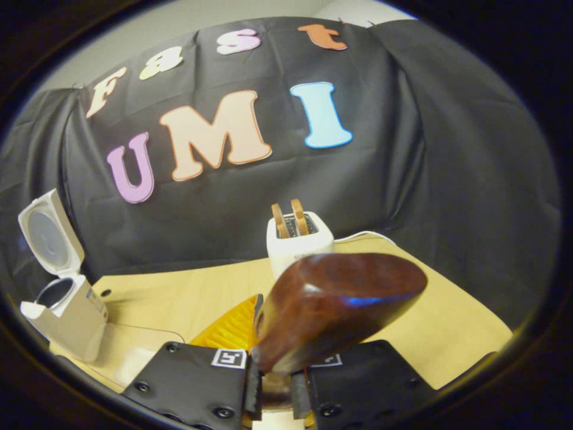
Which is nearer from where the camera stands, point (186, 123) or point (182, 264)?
point (186, 123)

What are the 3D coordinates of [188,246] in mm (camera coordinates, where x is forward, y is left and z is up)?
(722, 411, -151)

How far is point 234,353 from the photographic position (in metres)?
0.059

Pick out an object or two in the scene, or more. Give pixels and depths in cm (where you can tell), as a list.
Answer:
- brown wooden spoon [338,298]
- toaster [298,239]: 34.7 cm
- rice cooker [64,304]

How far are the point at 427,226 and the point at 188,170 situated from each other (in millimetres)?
1052

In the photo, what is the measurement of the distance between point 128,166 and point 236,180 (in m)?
0.510

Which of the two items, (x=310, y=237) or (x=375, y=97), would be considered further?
(x=375, y=97)

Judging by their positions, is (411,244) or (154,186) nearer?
(154,186)

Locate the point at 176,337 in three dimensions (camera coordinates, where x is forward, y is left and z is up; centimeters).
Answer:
(28.6, 23.7, -30.6)

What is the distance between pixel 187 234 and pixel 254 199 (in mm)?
325

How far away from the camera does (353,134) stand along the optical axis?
64.6 centimetres

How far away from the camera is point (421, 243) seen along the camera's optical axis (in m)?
0.737

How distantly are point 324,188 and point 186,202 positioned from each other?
1.740 feet

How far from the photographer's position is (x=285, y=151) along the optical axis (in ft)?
2.199

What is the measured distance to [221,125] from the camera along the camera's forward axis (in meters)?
0.616

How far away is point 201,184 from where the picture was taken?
2.178 feet

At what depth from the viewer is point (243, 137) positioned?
640mm

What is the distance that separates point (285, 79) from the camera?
0.589 metres
